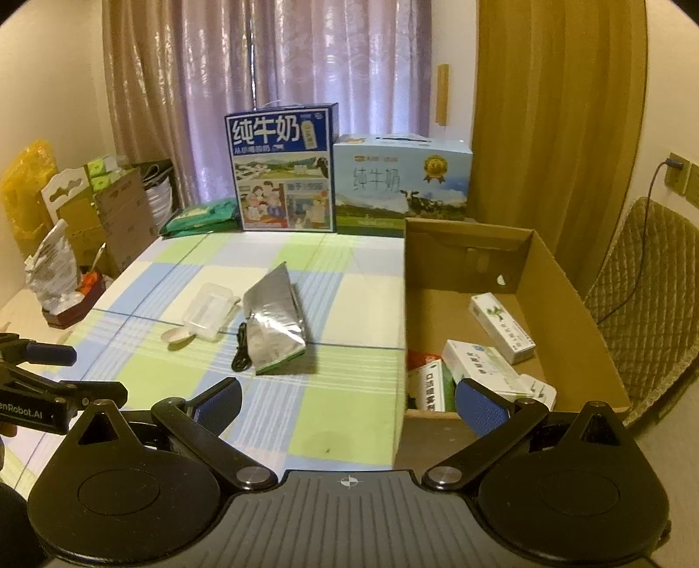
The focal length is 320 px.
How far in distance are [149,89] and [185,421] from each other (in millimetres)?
2041

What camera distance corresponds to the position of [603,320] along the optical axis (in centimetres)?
68.4

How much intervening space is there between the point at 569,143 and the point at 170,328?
962 millimetres

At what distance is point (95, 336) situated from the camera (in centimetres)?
46.7

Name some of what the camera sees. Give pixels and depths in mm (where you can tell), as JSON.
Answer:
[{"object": "white parrot-printed carton", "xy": [501, 328], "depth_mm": 433}, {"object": "cable", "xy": [241, 350]}, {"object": "plastic case", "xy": [210, 310], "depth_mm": 504}, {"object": "foil pouch", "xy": [275, 323], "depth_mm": 431}, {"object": "cardboard box", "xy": [564, 306], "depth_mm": 354}]

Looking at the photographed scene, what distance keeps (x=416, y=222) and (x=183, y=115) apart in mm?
1573

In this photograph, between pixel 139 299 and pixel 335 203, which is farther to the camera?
pixel 335 203

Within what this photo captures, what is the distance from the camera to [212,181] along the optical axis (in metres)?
1.63

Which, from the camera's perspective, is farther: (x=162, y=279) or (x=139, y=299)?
(x=162, y=279)

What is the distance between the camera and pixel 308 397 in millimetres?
391

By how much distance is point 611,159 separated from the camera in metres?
0.60

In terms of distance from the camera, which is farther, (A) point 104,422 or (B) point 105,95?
(B) point 105,95

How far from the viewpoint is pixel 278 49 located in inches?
46.36

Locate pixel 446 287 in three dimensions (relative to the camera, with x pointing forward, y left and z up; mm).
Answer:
(541, -166, 25)

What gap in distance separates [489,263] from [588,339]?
236 millimetres

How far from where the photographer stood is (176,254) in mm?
672

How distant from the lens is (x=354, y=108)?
1346 mm

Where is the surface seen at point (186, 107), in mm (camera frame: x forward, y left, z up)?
(1346, 852, 1021)
